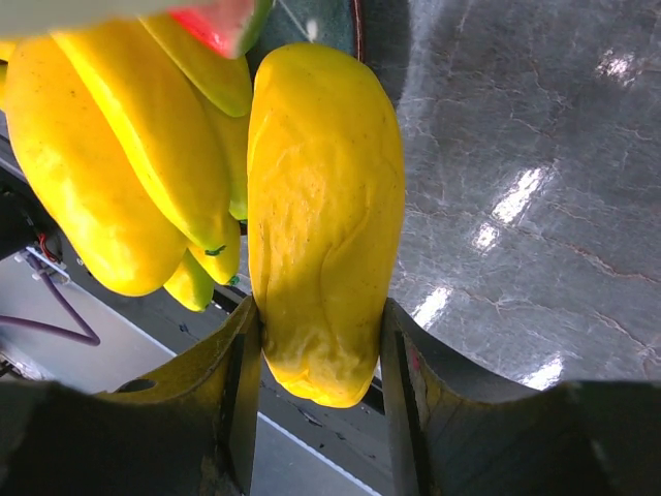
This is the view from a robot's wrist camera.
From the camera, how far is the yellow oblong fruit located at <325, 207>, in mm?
105
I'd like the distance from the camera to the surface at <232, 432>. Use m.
0.092
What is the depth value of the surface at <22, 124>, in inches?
6.3
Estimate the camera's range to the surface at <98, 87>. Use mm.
145
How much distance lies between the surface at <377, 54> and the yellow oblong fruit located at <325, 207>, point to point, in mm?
105
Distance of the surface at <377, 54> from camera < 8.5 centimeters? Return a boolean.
false
